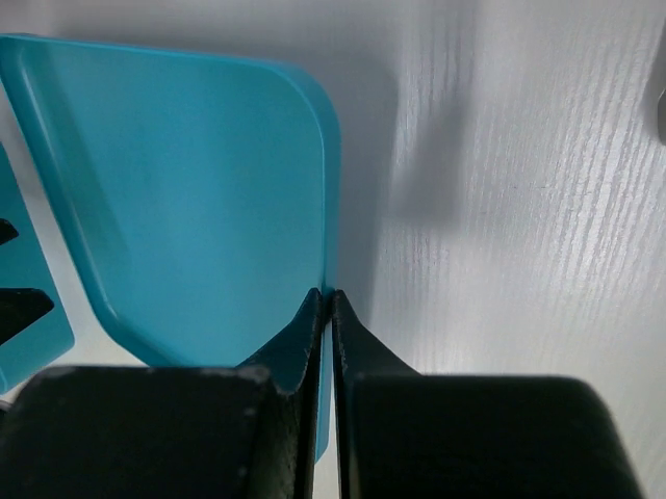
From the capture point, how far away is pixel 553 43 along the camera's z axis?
130mm

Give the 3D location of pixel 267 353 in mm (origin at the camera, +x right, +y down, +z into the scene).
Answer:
(-15, 23, 90)

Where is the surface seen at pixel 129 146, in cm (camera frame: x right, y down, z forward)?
(-10.1, -5.1, 20.0)

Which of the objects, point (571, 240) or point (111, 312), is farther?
point (111, 312)

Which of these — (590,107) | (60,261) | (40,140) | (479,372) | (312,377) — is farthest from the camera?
(60,261)

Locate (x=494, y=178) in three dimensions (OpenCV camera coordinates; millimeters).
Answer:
(60, -27, 153)

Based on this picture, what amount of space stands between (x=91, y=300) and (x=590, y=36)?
29.9 cm

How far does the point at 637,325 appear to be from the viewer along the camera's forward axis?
0.156 m

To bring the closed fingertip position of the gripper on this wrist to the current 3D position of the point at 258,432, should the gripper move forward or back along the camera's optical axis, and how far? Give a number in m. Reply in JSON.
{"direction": "back", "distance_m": 0.113}

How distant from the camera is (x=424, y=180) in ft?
0.535

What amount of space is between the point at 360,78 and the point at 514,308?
0.113 meters

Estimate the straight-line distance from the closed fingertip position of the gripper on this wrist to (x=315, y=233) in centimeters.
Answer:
2.7

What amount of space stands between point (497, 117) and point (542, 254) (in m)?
0.056

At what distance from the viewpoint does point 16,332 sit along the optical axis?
0.595 ft

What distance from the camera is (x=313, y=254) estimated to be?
16.6cm

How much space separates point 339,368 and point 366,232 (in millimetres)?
106

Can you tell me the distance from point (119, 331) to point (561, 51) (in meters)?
0.292

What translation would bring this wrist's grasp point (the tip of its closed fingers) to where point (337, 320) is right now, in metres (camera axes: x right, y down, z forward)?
(0.004, 0.002, -0.034)

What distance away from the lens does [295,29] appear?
0.157 meters

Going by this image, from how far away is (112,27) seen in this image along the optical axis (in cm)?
18.6

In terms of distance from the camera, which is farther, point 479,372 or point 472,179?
point 479,372

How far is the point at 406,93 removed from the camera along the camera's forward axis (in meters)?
0.152

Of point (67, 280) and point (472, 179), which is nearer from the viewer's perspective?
point (472, 179)

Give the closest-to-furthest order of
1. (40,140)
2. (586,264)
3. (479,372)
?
(586,264) < (479,372) < (40,140)

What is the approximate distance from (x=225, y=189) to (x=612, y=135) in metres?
0.148

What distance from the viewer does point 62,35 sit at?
19.8 cm

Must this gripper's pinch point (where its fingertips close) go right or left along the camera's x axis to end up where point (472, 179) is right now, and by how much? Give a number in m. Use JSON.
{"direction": "right", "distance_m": 0.056}
